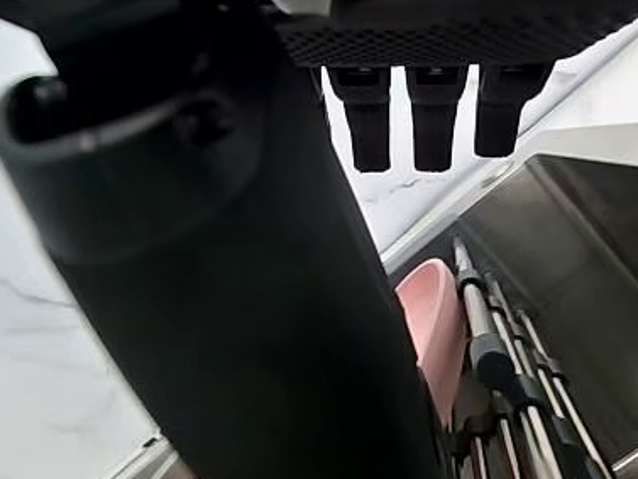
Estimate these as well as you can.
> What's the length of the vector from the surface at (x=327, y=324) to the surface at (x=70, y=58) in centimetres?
about 3.7 centimeters
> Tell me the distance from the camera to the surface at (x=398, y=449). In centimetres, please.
about 7.3 centimeters
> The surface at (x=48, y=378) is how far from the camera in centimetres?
about 57.9 centimeters
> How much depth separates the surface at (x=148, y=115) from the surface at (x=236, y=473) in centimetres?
about 2.2 centimeters
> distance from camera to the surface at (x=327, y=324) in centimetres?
about 6.0 centimeters
